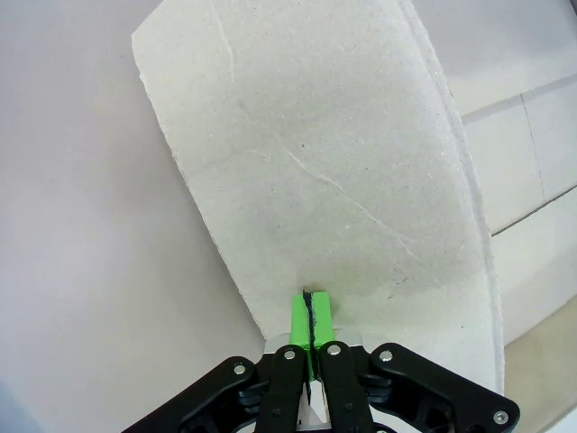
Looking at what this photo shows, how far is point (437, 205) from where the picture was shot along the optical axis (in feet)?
0.374

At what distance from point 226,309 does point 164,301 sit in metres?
0.047

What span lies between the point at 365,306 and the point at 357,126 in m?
0.080

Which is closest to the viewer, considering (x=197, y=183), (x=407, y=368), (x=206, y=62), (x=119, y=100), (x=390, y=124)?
(x=407, y=368)

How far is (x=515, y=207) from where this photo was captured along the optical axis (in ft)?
0.706

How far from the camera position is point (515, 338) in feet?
0.813

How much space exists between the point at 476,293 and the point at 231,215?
0.121m

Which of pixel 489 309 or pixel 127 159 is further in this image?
pixel 127 159

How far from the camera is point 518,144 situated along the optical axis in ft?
0.666

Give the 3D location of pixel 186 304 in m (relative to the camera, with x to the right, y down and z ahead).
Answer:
(-0.074, 0.061, 0.227)

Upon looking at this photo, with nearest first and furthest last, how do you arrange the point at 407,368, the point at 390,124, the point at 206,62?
the point at 407,368, the point at 390,124, the point at 206,62

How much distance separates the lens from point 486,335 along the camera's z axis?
0.415ft

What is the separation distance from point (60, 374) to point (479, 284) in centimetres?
35.5

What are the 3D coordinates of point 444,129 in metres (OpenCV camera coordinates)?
(0.056, -0.032, 0.103)

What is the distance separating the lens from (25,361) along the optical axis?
0.242 metres

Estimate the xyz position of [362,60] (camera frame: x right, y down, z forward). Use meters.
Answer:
(0.027, -0.057, 0.105)

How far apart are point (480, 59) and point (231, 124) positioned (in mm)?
185

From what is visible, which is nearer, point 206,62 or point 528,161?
point 206,62

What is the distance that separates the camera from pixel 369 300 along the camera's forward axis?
0.143 m

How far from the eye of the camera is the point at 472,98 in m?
0.194

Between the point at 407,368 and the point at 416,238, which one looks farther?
the point at 416,238

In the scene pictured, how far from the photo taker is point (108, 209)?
0.680 feet

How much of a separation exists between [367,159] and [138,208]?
0.159m
